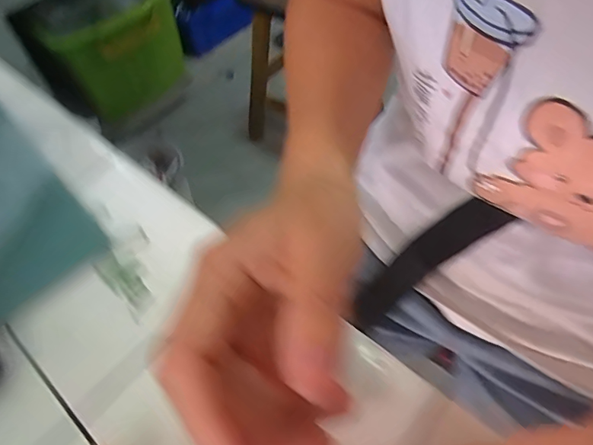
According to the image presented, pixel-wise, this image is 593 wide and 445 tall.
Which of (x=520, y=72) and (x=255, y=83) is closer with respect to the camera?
(x=520, y=72)

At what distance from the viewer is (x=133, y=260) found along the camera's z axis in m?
0.246

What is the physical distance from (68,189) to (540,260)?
1.002ft

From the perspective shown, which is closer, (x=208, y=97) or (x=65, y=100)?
(x=65, y=100)

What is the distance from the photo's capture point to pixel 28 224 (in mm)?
263

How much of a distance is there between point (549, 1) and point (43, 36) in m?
1.185

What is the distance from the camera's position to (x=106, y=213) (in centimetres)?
26.8

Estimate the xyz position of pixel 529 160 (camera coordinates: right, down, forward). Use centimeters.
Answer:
(11.6, -3.1, 21.9)

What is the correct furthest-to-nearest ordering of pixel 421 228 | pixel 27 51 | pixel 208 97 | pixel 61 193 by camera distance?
pixel 208 97, pixel 27 51, pixel 421 228, pixel 61 193

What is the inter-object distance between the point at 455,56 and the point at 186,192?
3.170 feet

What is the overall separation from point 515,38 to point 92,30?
115.7cm

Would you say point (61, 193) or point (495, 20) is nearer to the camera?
point (495, 20)

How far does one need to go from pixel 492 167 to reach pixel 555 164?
38mm

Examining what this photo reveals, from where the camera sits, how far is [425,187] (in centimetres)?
34.2

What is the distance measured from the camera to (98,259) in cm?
24.5

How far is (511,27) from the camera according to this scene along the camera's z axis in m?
0.183

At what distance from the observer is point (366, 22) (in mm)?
297

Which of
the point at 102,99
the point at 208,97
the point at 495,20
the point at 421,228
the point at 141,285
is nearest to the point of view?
the point at 495,20

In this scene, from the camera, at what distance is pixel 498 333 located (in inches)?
13.83

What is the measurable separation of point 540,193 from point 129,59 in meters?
1.161

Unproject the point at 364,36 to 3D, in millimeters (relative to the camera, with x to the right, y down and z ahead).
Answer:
(47, -129, 298)

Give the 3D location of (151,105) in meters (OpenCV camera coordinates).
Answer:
(-0.459, -0.373, 1.401)

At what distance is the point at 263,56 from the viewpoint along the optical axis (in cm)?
109.1
